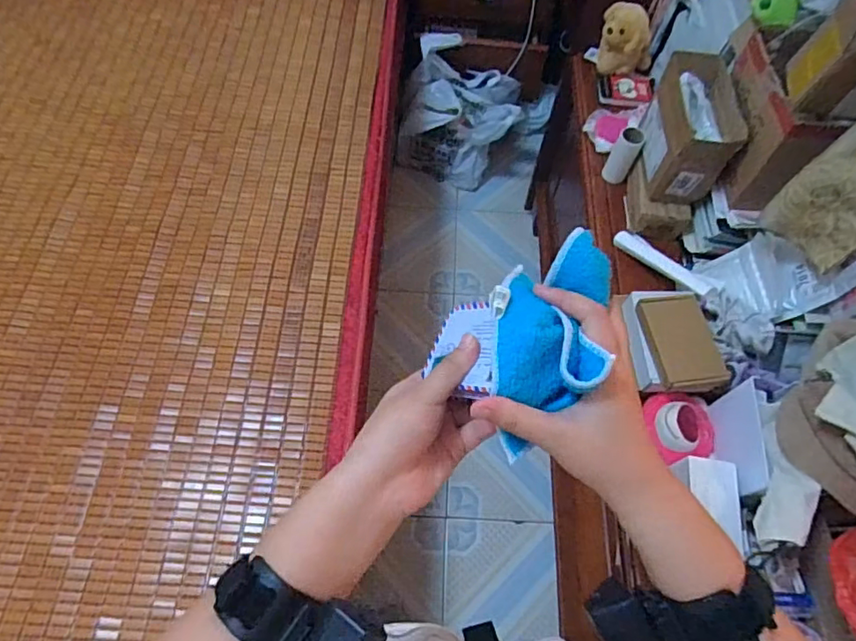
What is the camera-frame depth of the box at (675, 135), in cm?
92.3
